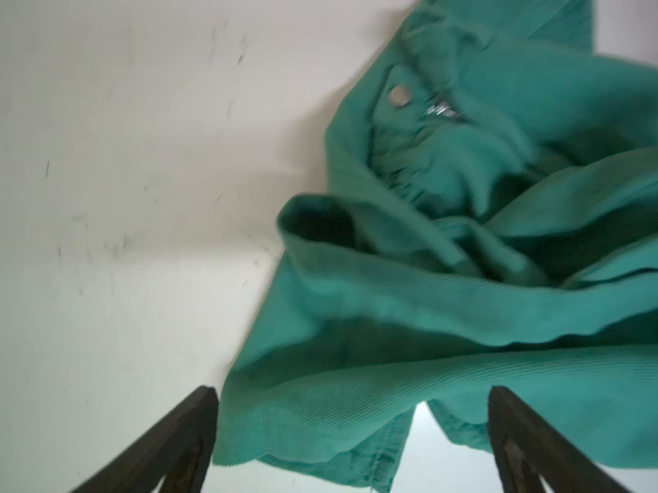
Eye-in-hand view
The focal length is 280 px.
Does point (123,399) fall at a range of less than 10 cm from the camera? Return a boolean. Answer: false
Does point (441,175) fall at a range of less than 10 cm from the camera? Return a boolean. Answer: false
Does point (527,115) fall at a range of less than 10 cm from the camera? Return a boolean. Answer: false
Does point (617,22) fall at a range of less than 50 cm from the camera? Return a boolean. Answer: true
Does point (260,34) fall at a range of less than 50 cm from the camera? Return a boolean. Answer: true
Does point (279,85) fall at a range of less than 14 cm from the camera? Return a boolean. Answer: false
